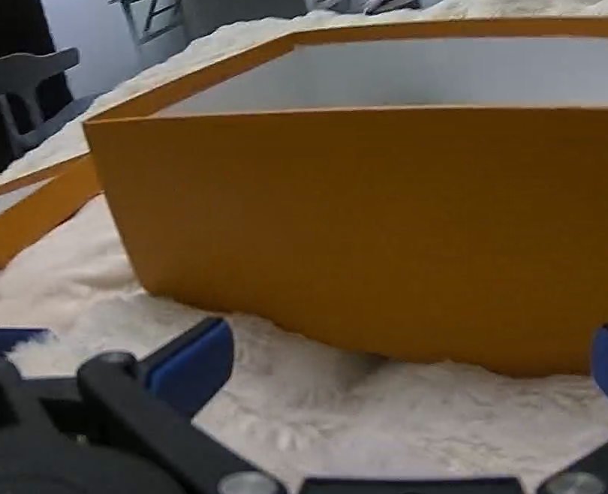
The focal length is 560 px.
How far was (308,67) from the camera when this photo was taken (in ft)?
1.456

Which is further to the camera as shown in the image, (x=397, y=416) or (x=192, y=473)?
(x=397, y=416)

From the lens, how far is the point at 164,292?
1.078 ft

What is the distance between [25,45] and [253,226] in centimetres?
235.2

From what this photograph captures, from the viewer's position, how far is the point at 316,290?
0.252 meters

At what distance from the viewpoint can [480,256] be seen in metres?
0.196

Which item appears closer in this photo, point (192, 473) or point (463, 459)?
point (192, 473)

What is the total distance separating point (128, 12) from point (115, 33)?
411 millimetres

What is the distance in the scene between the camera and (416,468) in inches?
6.98

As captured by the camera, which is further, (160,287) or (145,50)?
(145,50)

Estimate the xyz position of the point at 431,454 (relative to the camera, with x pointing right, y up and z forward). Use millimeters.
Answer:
(42, -73, 182)

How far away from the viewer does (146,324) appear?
0.967 ft

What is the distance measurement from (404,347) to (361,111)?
10.8 centimetres

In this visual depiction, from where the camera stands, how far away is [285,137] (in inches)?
8.47

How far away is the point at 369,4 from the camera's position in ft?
6.096

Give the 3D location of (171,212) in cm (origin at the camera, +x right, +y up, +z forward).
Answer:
(-6.9, 1.7, 28.3)

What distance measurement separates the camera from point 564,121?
0.504ft

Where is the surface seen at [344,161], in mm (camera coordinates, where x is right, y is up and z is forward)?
(15, 32, 205)

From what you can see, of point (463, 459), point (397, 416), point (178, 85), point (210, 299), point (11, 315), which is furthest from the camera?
point (11, 315)

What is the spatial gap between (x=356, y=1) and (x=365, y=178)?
2.165 meters

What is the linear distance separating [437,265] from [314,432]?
0.263ft

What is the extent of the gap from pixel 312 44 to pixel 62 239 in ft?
1.016

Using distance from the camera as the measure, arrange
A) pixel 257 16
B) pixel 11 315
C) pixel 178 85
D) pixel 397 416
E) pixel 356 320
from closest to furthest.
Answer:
pixel 397 416, pixel 356 320, pixel 178 85, pixel 11 315, pixel 257 16
